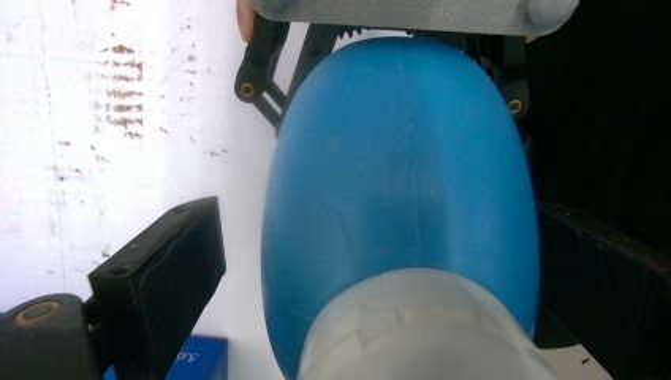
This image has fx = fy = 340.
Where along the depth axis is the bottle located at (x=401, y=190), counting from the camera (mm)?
The camera is 70 millimetres from the bottle located at (x=401, y=190).
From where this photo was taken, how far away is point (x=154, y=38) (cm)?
Maybe 28.1 centimetres.
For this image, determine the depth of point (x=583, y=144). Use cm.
Estimated at 44.1 centimetres.
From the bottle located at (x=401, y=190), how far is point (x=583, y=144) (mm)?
That's roughly 485 millimetres.
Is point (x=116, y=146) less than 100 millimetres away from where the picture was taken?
Nope.
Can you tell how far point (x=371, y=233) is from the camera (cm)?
Depth: 6.8 centimetres.
